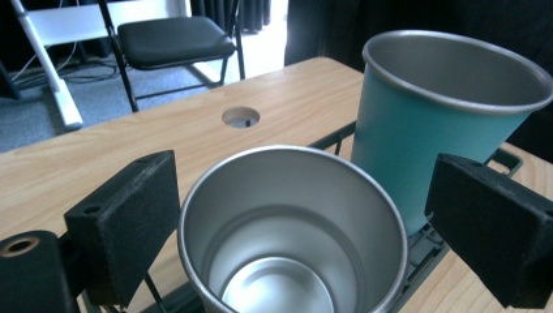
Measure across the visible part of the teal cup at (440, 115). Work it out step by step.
True size ≈ 8.3 cm
Edge pixels: (367, 41), (484, 160)
Size in the image = √((484 - 367)² + (160 - 41)²) = 167 px
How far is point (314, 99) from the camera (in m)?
0.418
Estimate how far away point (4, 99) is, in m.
1.420
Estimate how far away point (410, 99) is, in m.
0.123
